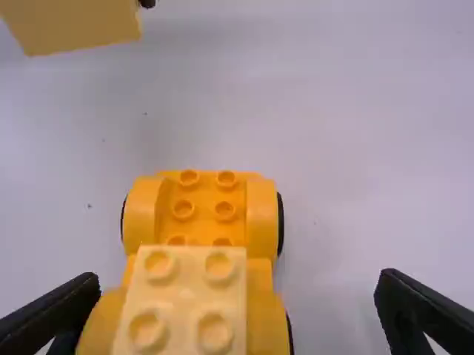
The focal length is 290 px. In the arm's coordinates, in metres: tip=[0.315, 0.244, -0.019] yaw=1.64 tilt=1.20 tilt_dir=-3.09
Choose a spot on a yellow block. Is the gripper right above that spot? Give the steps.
Yellow block: pixel (47, 26)
Where the gripper would land: (239, 287)
Error right in the picture ≈ -0.049 m
Error up in the picture ≈ 0.040 m
Picture right, in the arm's axes = (cos(yaw), sin(yaw)) = (cos(1.64), sin(1.64)) = (-0.069, 0.998)
Picture up, in the arm's axes = (-sin(yaw), cos(yaw)) = (-0.998, -0.069)
Move = error right × picture right + error up × picture up = -0.049 × (-0.069, 0.998) + 0.040 × (-0.998, -0.069) = (-0.037, -0.052) m
Target = tip + move = (0.315, 0.244) + (-0.037, -0.052) = (0.278, 0.192) m
Length of the move = √((-0.037)² + (-0.052)²) = 0.064 m
Lined up (within 0.02 m)? 0.064 ≥ 0.02, so no
